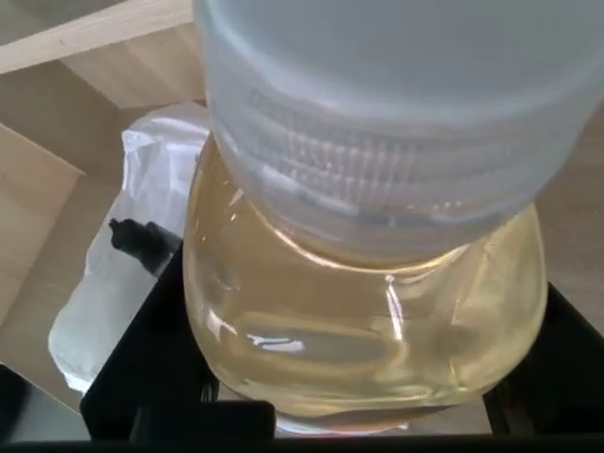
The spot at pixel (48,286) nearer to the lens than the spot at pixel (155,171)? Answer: No
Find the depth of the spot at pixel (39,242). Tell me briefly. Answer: The distance between the lens and the spot at pixel (39,242) is 67.6 cm.
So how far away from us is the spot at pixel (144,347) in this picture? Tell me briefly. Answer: Measured from the camera, the spot at pixel (144,347) is 8.2 cm away.
